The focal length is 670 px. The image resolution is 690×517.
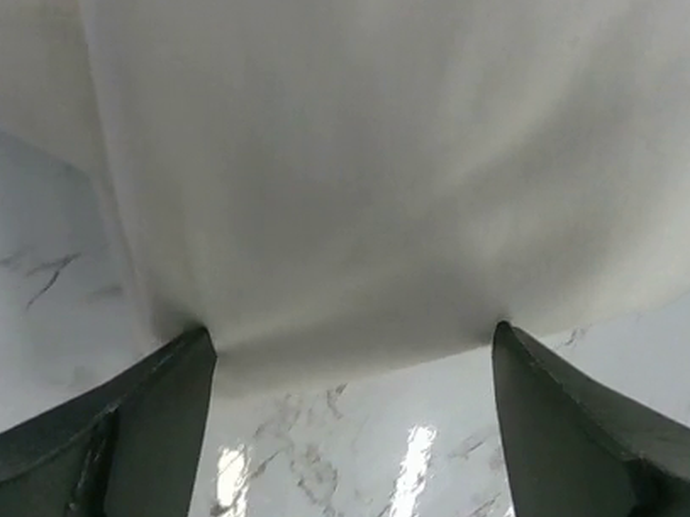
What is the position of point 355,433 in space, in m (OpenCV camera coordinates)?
(0.003, 0.049, 0.188)

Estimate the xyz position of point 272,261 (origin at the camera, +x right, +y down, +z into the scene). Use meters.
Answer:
(-0.016, 0.001, 0.150)

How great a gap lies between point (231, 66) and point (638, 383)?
0.575ft

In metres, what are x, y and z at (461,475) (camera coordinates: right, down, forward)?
(0.038, 0.070, 0.212)

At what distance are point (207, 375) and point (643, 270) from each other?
12.1cm

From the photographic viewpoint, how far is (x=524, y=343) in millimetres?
130

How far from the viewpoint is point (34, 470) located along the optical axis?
0.074 m

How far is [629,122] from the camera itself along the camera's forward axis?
0.157 meters

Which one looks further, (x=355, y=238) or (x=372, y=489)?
(x=372, y=489)

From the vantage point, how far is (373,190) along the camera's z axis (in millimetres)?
148

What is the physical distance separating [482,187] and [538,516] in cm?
7.5

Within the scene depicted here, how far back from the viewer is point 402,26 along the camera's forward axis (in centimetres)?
13.4

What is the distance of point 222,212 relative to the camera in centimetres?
14.3

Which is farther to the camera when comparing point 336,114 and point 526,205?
point 526,205

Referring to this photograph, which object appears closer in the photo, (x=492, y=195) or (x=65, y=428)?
(x=65, y=428)

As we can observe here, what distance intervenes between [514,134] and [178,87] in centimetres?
7.5

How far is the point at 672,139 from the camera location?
0.528ft

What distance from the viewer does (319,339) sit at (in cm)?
16.4

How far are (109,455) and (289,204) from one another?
7.0cm

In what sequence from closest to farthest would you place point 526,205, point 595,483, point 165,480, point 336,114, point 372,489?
1. point 595,483
2. point 165,480
3. point 336,114
4. point 526,205
5. point 372,489

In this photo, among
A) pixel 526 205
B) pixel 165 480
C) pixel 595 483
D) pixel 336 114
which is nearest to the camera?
pixel 595 483

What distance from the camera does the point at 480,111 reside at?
14.7 centimetres

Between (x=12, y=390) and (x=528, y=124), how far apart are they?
0.130 m
